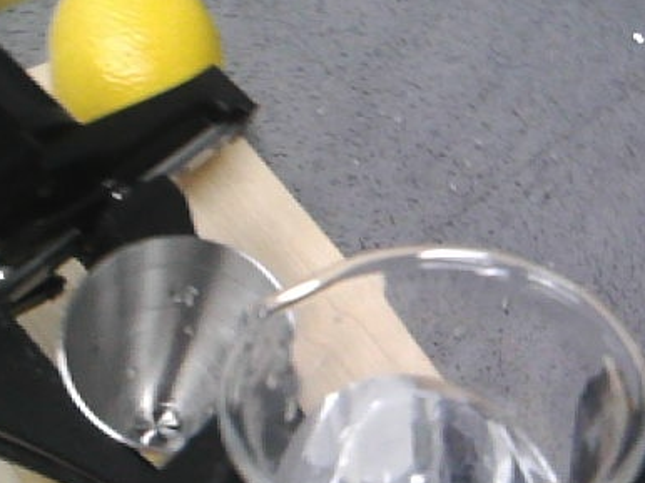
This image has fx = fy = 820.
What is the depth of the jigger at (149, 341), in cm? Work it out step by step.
True size ≈ 4.2 cm
Edges: (104, 430), (203, 239)
Size in pixels = √((203 − 104)² + (430 − 239)²) = 215 px
Distance = focal length × true size ÷ size in pixels = 820 × 4.2 ÷ 215 = 16.0 cm
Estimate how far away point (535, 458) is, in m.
0.13
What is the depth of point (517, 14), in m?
0.50
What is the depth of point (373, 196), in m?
0.40
